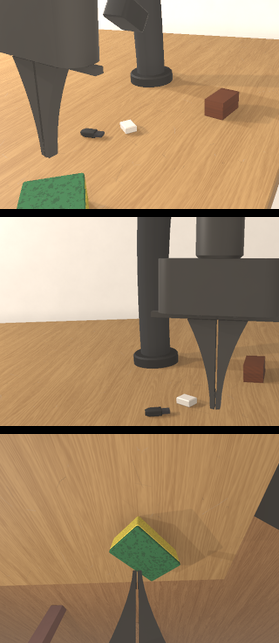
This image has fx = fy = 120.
The distance between the lens and the sponge at x=144, y=550 is 182 mm.
As the crow flies, point x=7, y=527 to the sponge at x=144, y=550 is 242 mm.
The front-to-back separation from point x=71, y=437 back to point x=3, y=555 is 111 mm.
